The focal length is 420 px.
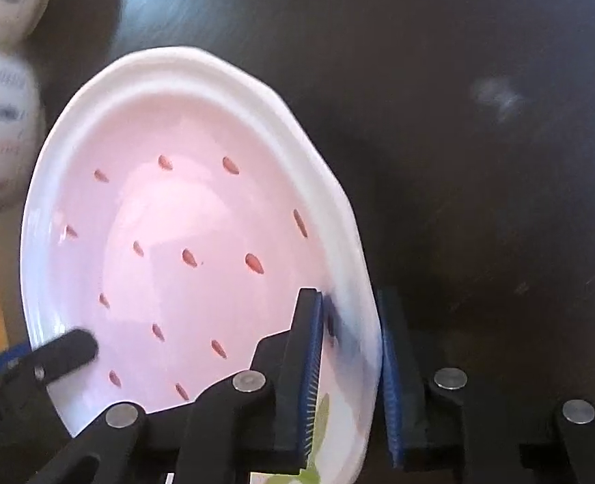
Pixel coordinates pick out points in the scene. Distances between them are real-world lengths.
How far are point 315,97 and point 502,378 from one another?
114mm

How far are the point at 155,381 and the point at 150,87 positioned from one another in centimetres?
12.9

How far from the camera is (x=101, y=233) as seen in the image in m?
0.189

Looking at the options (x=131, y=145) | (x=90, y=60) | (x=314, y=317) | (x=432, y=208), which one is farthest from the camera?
(x=90, y=60)

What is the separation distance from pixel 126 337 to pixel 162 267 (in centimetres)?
4.8

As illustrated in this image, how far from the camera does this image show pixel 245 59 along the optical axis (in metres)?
0.154

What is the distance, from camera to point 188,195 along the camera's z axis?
0.159 m

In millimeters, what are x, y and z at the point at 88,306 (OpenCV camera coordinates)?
(-108, 35, 198)

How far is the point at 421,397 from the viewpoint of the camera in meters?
0.075

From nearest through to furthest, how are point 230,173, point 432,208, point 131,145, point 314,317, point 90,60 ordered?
point 314,317 < point 432,208 < point 230,173 < point 131,145 < point 90,60

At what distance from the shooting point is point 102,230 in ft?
0.616

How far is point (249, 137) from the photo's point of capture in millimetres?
131

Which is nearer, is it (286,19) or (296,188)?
(296,188)

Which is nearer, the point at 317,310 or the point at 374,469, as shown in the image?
the point at 317,310

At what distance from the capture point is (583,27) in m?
0.094

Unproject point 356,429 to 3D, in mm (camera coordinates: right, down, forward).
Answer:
(15, 52, 107)

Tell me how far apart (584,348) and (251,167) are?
0.124 metres

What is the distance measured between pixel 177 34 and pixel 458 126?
0.133 metres

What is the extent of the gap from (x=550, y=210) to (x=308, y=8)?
110mm

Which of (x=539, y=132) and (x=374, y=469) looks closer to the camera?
(x=539, y=132)

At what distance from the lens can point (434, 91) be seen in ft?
0.396

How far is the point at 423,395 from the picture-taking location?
7.5 cm

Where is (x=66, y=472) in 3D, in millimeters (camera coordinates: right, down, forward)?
(-41, 41, 58)
